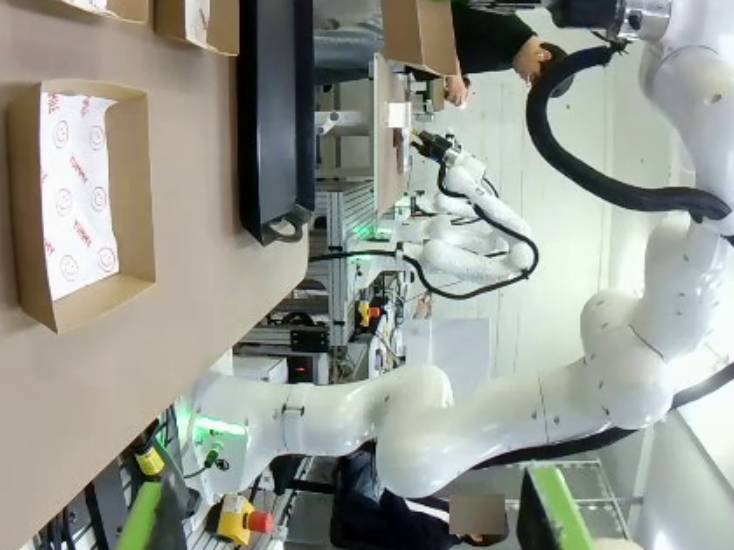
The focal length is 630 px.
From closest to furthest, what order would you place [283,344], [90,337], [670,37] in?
[90,337] → [670,37] → [283,344]

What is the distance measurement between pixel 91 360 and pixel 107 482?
0.33 meters

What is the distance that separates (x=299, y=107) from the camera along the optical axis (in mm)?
932

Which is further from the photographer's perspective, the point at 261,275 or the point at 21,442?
the point at 261,275

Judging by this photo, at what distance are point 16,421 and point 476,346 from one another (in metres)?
2.59

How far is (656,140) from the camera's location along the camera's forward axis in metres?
4.05

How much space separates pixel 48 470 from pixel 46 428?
28mm

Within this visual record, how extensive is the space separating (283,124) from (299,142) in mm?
85

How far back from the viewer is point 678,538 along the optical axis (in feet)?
10.46

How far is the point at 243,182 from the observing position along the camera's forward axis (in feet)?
2.33

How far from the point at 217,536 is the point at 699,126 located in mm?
976

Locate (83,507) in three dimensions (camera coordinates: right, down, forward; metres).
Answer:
(-0.316, 0.258, 0.623)

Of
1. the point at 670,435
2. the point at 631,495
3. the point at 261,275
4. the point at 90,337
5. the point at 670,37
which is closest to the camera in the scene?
the point at 90,337

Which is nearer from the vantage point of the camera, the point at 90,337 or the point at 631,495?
the point at 90,337

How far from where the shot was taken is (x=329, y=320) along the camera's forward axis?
2427 millimetres

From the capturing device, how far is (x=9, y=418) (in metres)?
0.32

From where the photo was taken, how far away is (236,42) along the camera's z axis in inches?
25.29

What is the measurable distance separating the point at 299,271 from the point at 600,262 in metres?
4.08

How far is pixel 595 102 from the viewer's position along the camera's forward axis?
4591 millimetres

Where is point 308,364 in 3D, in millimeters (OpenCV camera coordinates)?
(-257, 392, 2758)

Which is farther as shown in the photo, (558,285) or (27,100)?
(558,285)

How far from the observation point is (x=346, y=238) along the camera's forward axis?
8.056 feet

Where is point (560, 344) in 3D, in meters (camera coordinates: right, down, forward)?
(1.503, 0.543, 4.755)
